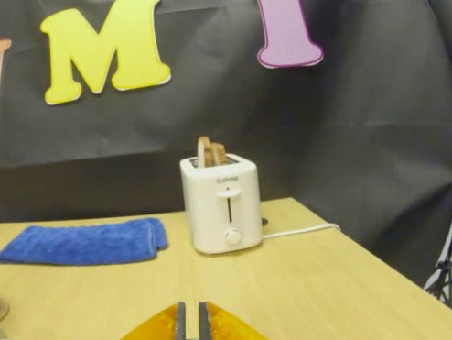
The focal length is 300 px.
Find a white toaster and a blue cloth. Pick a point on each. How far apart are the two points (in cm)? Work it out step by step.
White toaster: pixel (222, 195), depth: about 45.7 cm
Blue cloth: pixel (129, 241), depth: about 55.0 cm
Difference in the image plane: about 18.8 cm
Depth difference = 55.0 - 45.7 = 9.3 cm
Distance = sqrt(difference in the image plane^2 + depth difference^2) = sqrt(18.8^2 + 9.3^2) = 21.0 cm
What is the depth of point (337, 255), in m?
0.411
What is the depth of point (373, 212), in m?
0.620
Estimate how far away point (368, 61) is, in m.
0.521
